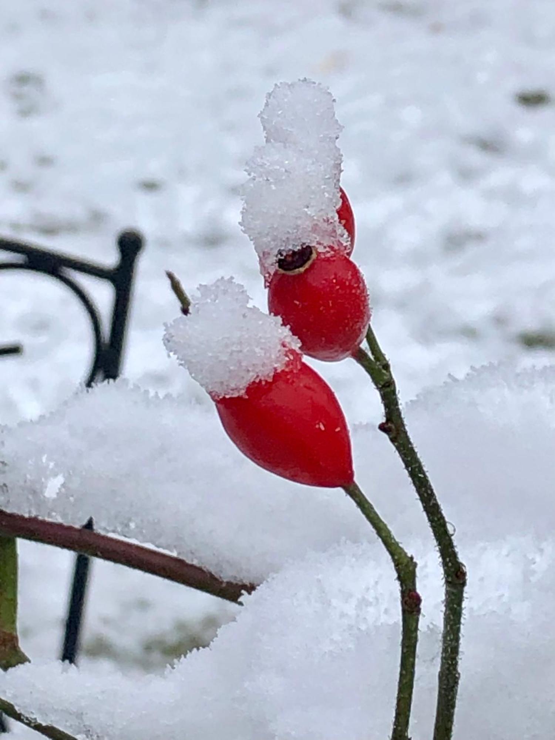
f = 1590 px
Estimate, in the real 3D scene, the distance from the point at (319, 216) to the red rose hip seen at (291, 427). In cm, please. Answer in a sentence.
The distance of the point at (319, 216) from the red rose hip seen at (291, 427) is about 2.6 cm.
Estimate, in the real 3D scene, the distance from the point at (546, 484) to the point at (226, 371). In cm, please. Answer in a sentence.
The distance of the point at (546, 484) from the point at (226, 371) is about 10.5 cm.
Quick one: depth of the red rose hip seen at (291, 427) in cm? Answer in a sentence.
The range from the camera to the red rose hip seen at (291, 427) is 19.6 cm.
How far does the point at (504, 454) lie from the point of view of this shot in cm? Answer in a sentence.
The picture puts the point at (504, 454) at a depth of 28.7 cm.
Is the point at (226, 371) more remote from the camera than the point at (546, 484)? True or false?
false
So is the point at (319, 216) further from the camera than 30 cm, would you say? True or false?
false
